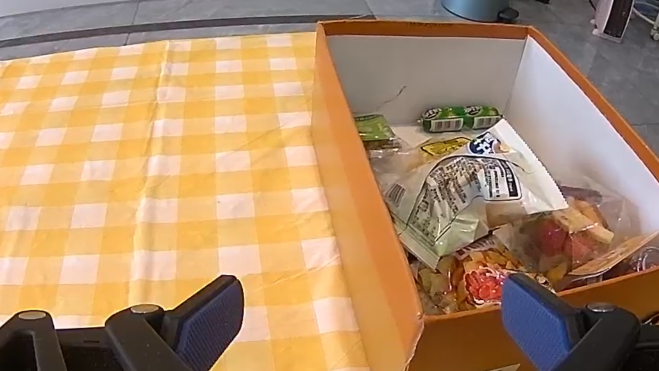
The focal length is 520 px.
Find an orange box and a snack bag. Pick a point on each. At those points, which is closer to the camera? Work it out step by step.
Orange box: pixel (397, 70), depth ≈ 45.3 cm
Snack bag: pixel (474, 189), depth ≈ 30.6 cm
Compare the depths: 30.6 < 45.3
Closer: snack bag
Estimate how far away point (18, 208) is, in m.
0.355
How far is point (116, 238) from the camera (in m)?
0.350
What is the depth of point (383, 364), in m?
0.271
